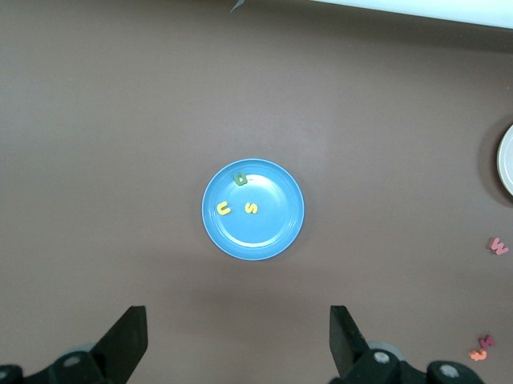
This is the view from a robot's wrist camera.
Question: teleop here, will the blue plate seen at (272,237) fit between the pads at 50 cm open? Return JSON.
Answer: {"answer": true}

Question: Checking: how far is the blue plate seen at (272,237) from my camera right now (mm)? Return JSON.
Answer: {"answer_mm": 620}

